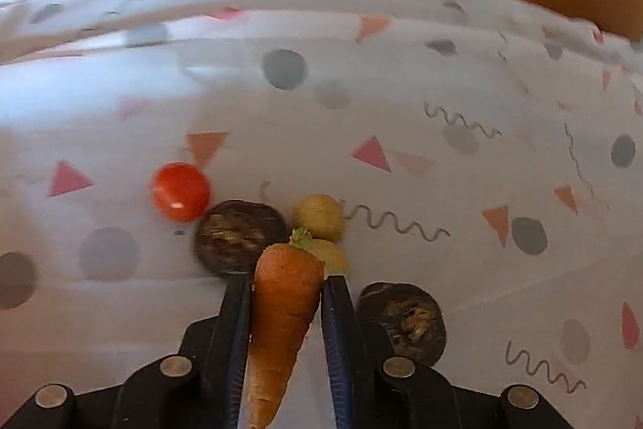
Would the yellow fruit located at 318,213 need a longer hook than the orange carrot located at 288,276 to pull it in to the camera?
Options: yes | no
yes
To help a person at the camera spot the orange carrot, should I tell them it's left or right of the red tomato located at 177,186?
Options: right | left
right
Would it be false to say the red tomato located at 177,186 is to the left of the orange carrot from the camera's view?
Options: yes | no
no
Pulled directly away from the camera, would the orange carrot lead the way ahead of the red tomato located at 177,186?
Options: yes | no
no
